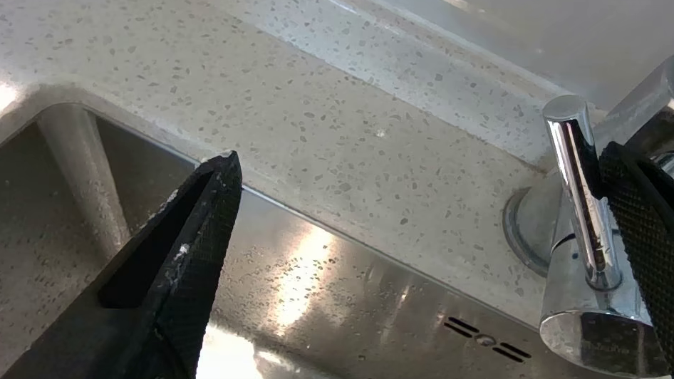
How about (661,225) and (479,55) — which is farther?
(479,55)

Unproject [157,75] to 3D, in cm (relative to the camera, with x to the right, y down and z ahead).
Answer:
(-9.2, -5.9, 24.7)

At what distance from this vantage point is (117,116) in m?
0.237

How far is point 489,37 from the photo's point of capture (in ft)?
0.743

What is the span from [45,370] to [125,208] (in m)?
0.268

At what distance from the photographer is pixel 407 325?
0.876ft

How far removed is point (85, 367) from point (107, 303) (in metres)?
0.013

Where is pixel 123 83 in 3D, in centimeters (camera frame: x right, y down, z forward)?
(-10.6, -5.3, 24.1)

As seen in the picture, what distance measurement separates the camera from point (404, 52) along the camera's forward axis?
25.1cm

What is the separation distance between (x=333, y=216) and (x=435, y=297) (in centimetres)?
6.7

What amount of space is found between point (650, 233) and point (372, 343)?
0.241 metres

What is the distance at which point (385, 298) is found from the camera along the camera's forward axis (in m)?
0.254

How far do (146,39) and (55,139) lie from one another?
7.2 cm

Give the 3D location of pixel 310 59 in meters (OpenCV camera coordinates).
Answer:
(-0.014, -0.077, 0.274)

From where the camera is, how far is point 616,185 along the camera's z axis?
101 mm

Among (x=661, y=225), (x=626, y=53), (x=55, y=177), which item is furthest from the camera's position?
(x=55, y=177)

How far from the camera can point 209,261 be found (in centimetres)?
9.7

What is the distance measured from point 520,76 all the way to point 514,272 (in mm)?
103

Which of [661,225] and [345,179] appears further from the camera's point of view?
[345,179]

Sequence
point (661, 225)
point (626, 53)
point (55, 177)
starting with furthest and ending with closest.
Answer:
1. point (55, 177)
2. point (626, 53)
3. point (661, 225)

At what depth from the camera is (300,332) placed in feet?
1.132

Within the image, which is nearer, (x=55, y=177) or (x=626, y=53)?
(x=626, y=53)

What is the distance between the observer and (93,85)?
0.779ft
